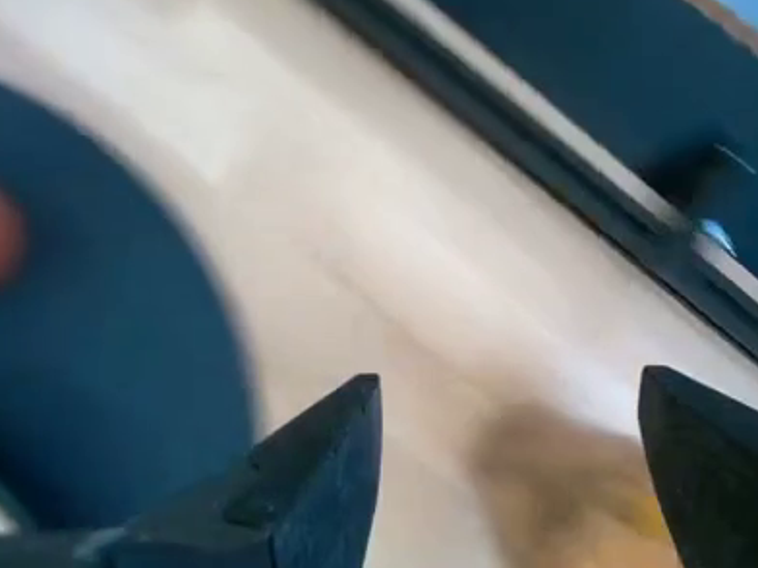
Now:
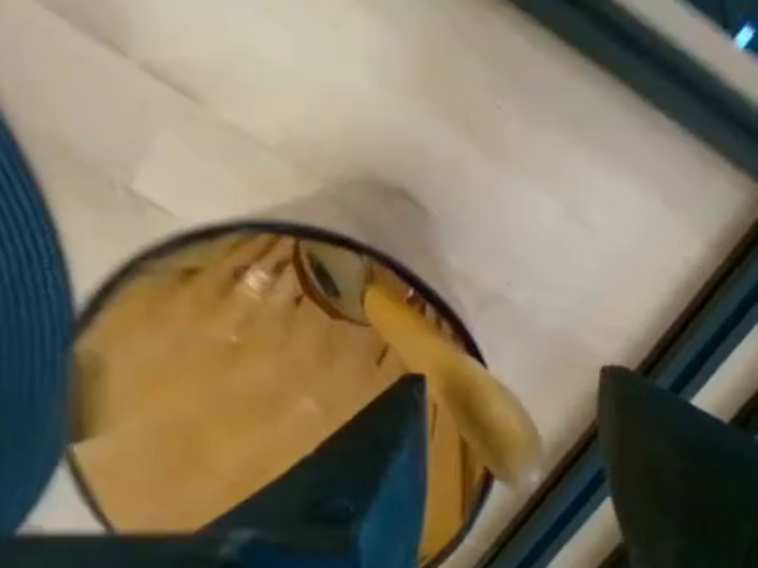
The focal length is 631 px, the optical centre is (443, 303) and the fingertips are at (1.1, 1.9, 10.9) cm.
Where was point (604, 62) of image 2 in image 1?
[727, 331]
